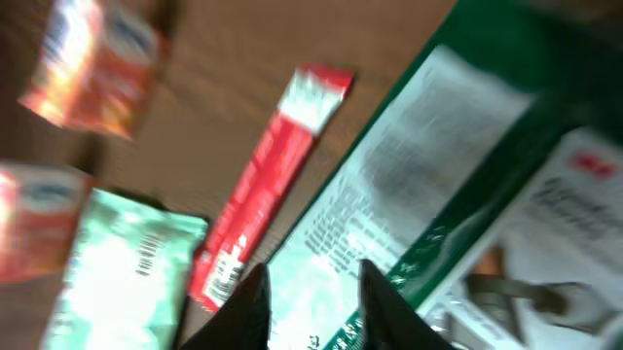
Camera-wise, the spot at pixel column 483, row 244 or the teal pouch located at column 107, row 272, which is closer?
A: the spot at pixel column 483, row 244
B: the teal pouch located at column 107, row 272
A

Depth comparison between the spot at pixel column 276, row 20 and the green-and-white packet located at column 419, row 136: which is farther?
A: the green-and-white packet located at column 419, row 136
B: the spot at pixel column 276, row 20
B

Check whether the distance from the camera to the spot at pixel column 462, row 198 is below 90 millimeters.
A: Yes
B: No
B

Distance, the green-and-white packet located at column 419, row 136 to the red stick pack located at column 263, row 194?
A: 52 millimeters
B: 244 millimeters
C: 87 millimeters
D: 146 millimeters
C

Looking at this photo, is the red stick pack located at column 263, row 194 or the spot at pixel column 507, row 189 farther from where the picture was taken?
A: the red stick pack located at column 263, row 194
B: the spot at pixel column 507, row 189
A

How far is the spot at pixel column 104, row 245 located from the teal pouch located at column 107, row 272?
17 millimeters

